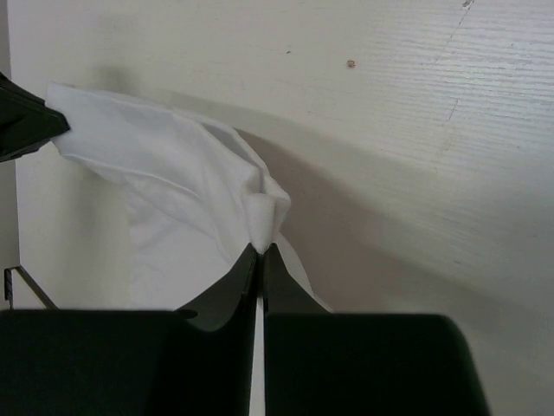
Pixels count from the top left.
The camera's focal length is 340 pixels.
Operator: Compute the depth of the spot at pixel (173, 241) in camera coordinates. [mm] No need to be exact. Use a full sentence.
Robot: Looking through the camera, the spot at pixel (173, 241) is about 380 millimeters away.
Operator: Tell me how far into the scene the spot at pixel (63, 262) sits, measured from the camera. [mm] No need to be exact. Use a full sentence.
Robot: Judging by eye, the spot at pixel (63, 262) is 604 millimeters from the camera.
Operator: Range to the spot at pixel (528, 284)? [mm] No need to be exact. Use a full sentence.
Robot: Seen from the camera, the spot at pixel (528, 284) lies at a depth of 188 millimeters.
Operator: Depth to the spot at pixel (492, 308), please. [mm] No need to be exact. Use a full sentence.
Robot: Measured from the camera, the spot at pixel (492, 308) is 200 millimeters away.
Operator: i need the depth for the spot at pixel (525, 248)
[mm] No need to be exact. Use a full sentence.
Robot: The range from the camera to the spot at pixel (525, 248) is 187 millimeters.
